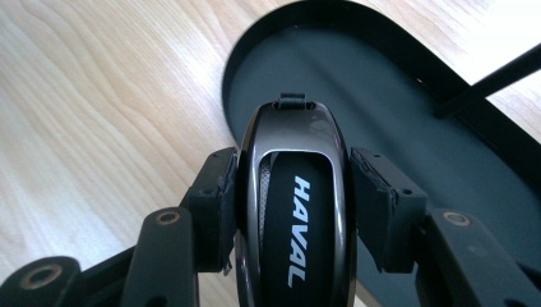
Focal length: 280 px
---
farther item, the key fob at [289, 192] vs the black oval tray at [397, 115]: The black oval tray
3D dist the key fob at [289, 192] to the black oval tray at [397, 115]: 174 mm
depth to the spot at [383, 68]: 234 mm
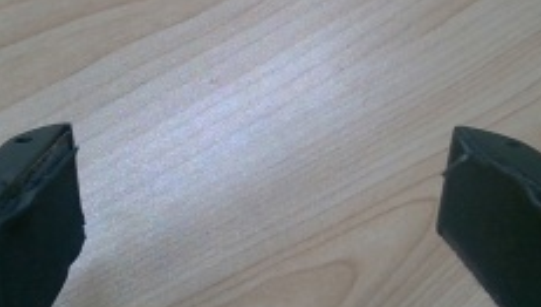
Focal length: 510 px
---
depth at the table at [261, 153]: 167 mm
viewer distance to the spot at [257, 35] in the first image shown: 227 mm
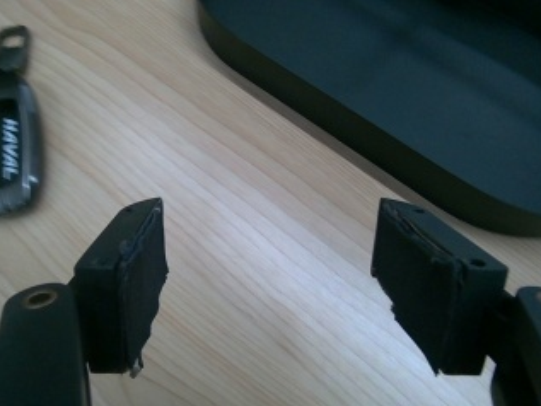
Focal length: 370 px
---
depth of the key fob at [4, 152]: 187 mm
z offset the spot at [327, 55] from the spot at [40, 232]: 59 mm
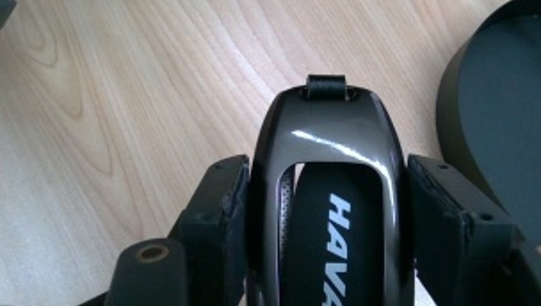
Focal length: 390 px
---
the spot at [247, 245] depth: 89 mm
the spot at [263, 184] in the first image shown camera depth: 88 mm
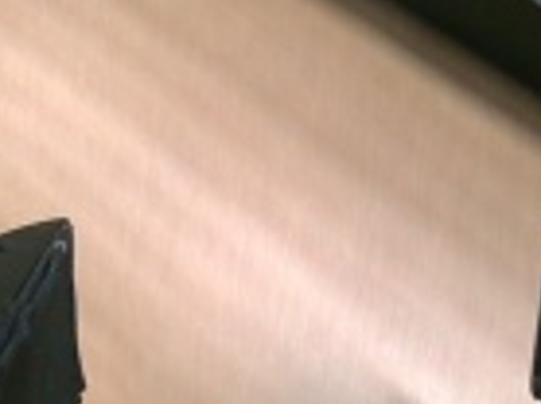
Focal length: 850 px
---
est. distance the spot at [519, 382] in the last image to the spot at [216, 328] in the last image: 55 mm
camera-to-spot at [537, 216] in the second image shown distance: 82 mm
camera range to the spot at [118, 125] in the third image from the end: 214 mm
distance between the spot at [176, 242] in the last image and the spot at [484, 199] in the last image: 60 mm
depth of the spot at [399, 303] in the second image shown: 161 mm
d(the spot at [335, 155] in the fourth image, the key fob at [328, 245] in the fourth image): 20 mm
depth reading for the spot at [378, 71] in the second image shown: 194 mm
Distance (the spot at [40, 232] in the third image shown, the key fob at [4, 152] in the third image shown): 48 mm
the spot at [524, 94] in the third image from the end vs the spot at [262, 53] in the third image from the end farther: The spot at [524, 94] in the third image from the end
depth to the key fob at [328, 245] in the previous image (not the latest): 85 mm
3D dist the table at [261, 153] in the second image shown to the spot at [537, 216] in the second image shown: 96 mm
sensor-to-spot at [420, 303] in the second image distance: 163 mm
